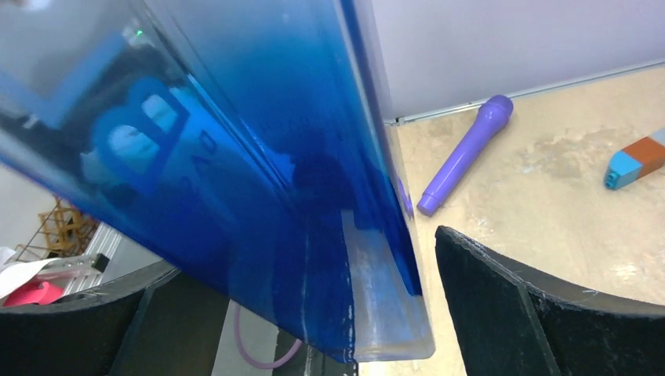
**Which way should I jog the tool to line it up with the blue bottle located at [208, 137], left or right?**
left

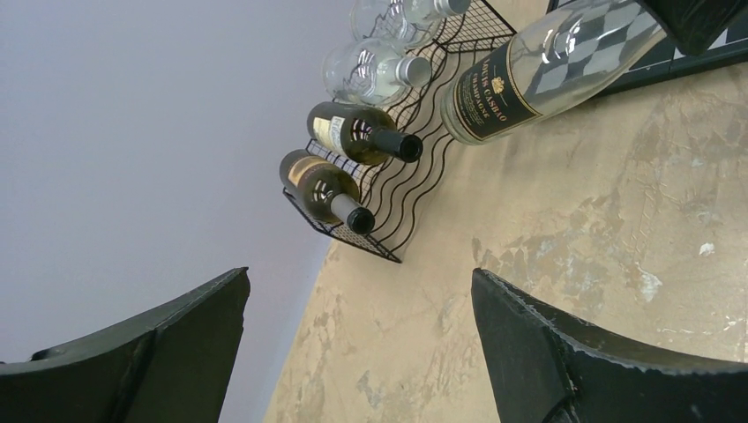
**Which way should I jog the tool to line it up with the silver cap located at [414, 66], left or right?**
right

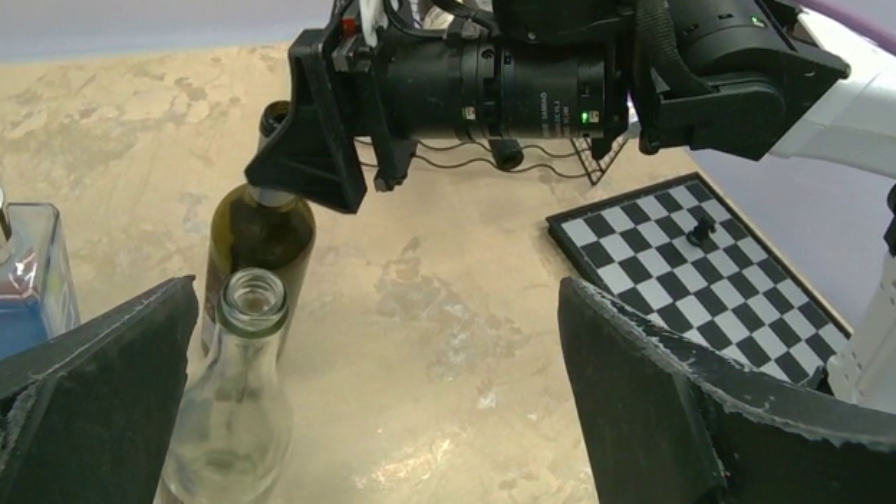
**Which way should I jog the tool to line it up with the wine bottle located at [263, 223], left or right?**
left

